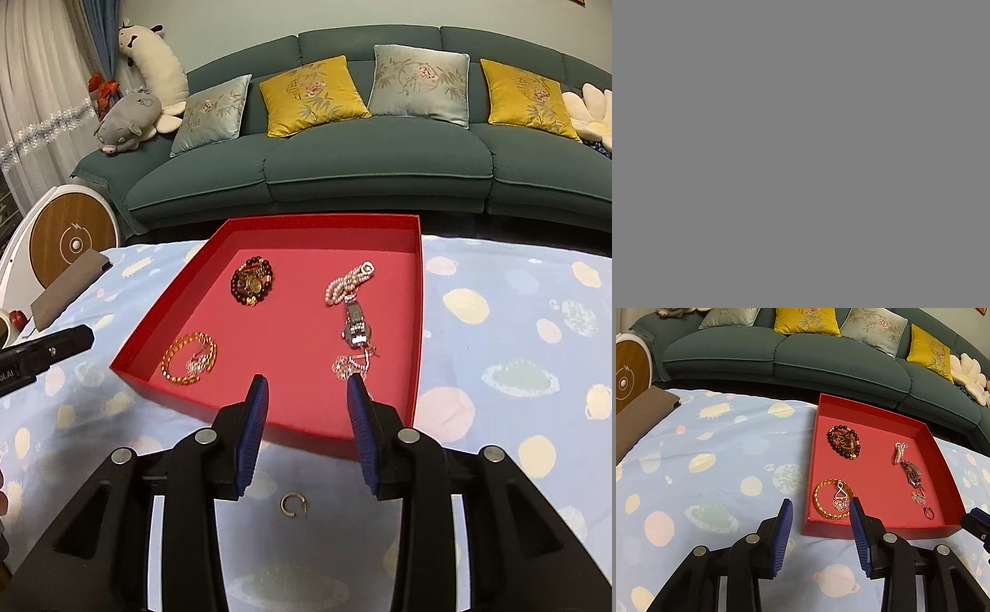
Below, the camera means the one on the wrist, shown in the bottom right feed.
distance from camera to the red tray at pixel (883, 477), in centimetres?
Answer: ~27.6 cm.
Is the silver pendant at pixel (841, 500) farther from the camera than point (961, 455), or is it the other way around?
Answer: Point (961, 455).
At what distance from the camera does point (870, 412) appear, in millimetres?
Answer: ~333 mm.
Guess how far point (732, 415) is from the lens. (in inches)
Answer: ~12.4 in.
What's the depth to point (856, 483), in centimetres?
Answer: ~26.1 cm.
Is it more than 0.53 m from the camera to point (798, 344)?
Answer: Yes.
